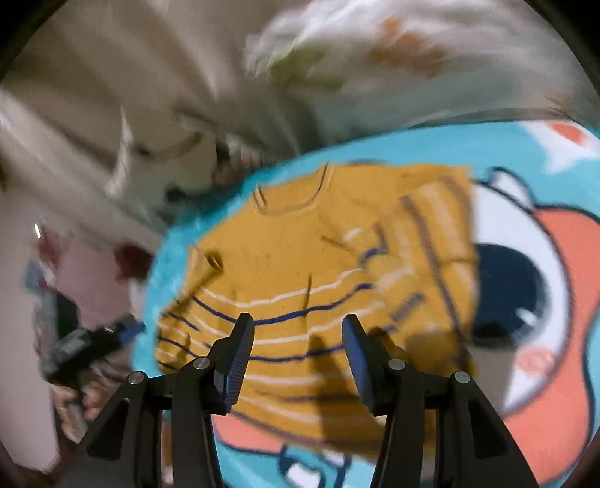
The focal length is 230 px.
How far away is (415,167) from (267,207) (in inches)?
8.28

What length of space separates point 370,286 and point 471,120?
0.782 feet

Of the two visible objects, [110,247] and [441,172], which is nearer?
[441,172]

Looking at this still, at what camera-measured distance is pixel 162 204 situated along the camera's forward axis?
0.461 metres

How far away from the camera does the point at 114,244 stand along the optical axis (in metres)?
1.325

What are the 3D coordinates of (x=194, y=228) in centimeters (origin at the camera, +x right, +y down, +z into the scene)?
(-23.9, -6.8, 49.8)

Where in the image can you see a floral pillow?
(375, 60)

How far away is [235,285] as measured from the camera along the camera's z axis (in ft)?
0.943

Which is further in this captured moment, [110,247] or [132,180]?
[110,247]

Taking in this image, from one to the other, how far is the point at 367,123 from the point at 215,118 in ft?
0.855

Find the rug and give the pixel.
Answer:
(544, 300)

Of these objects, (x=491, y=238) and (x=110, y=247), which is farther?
(x=110, y=247)

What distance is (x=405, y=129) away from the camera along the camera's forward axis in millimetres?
242

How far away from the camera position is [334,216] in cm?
24.3

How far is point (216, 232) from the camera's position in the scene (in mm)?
389

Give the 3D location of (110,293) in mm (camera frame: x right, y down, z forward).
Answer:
(-1467, 282, 1366)

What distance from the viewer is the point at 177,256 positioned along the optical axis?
502 mm

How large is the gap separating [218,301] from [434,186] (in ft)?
0.911

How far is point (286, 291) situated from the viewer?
0.235m
